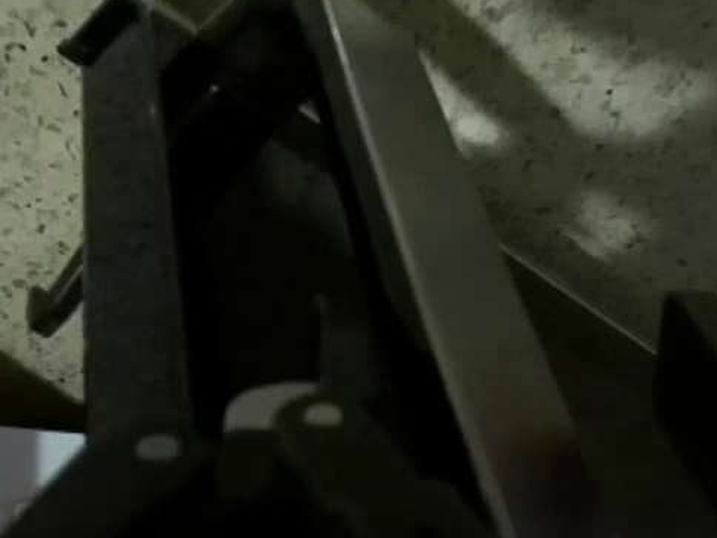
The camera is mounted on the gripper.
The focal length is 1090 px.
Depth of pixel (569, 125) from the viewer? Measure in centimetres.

36.3

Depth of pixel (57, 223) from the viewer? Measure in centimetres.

34.7

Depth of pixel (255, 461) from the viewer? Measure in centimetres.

12.3

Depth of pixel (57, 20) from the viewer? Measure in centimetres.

29.9

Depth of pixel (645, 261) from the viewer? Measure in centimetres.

41.8

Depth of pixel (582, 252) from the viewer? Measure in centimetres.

40.7

